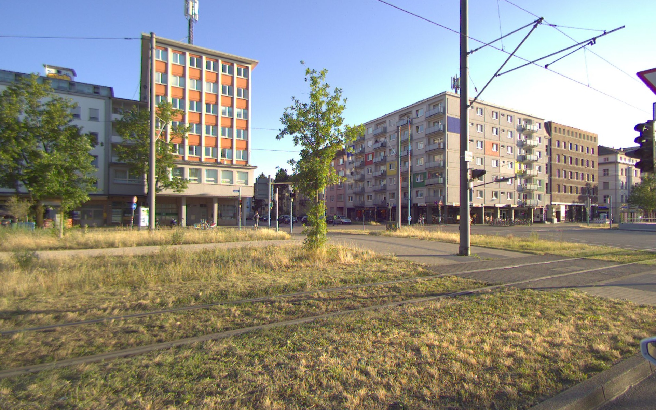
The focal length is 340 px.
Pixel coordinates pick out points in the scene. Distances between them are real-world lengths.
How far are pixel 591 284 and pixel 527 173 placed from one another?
224 feet

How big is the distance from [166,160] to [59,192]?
2261 centimetres

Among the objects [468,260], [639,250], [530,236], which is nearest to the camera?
[468,260]

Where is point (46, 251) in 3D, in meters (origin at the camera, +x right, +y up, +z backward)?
(-10.06, -1.50, -11.90)

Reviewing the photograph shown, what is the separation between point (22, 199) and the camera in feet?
107

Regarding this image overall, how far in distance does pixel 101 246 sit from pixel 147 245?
5.57 ft

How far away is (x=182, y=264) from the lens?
8.16 m

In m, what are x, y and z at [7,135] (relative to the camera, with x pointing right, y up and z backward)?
(-31.40, 6.70, -32.70)

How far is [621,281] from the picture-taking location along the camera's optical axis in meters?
7.16

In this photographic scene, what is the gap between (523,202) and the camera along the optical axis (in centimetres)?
6516

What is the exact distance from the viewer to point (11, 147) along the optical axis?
30.0 metres

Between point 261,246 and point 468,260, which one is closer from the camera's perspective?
point 468,260

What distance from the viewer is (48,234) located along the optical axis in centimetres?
1457

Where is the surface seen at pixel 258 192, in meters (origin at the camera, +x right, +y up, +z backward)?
(-8.83, 1.79, -41.16)

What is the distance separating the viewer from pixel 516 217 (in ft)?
187

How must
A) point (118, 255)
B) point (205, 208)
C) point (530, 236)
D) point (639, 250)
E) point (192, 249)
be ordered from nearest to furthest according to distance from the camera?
point (118, 255) < point (192, 249) < point (639, 250) < point (530, 236) < point (205, 208)

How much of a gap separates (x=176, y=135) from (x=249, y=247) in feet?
102

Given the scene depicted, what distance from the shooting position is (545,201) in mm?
70882

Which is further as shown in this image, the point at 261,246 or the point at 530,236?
the point at 530,236

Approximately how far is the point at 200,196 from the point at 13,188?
21.1 meters

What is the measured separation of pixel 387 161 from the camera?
6731 centimetres

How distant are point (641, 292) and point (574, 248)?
28.1 feet

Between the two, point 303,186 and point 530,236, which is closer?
point 303,186
